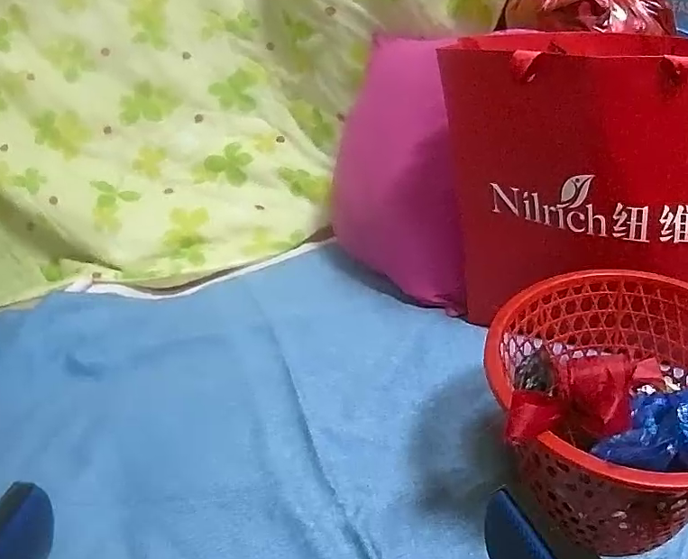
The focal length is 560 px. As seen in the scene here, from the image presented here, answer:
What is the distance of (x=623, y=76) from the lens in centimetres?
39.0

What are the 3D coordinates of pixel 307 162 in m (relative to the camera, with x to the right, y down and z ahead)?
(-0.072, -0.246, 1.146)

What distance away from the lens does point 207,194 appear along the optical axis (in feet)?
3.63

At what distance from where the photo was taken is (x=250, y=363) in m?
0.68

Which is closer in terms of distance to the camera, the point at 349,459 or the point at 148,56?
the point at 349,459

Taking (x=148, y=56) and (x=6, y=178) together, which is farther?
(x=148, y=56)

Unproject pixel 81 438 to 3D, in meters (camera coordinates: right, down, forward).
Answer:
(-0.324, 0.196, 0.610)

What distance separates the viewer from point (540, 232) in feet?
1.74

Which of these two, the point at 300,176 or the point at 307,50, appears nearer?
the point at 307,50

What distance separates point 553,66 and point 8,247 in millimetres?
1178

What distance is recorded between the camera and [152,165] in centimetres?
111.3

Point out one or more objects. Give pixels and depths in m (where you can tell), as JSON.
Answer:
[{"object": "pink cushion", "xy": [392, 186], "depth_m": 0.712}, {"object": "red mesh basket", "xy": [641, 437]}, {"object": "blue towel", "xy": [229, 490], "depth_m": 0.492}, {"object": "green floral quilt", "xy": [175, 22], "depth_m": 1.072}]

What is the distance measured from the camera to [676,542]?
0.35 m

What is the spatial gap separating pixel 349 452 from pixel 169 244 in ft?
2.25

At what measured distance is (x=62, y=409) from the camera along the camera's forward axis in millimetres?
674

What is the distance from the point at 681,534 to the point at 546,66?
399 mm

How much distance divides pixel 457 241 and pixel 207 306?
1.369ft

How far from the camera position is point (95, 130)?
3.524ft
